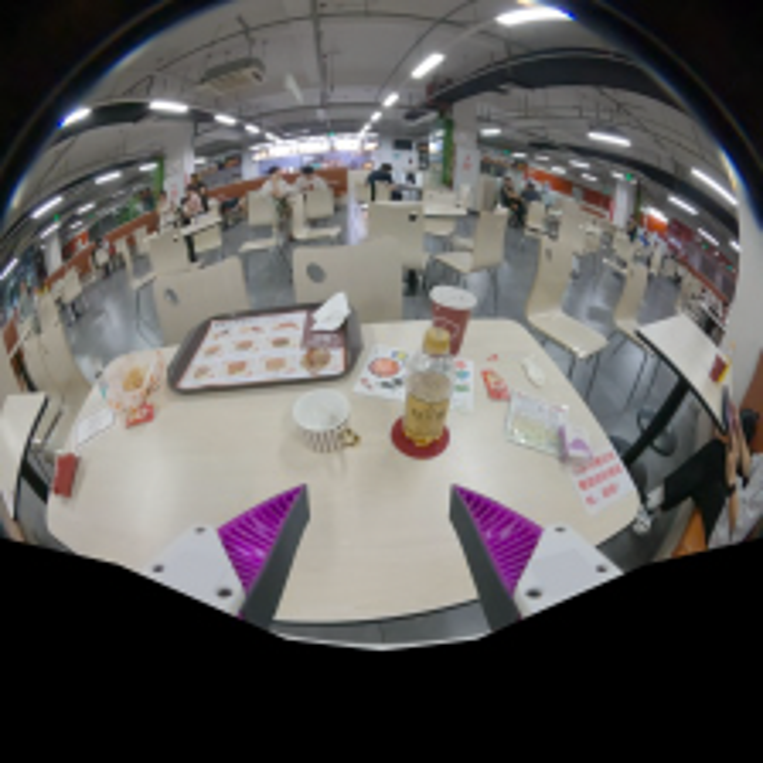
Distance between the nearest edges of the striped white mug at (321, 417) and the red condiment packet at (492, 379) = 25.7 cm
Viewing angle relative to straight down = 48°
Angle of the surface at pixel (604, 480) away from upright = 89°
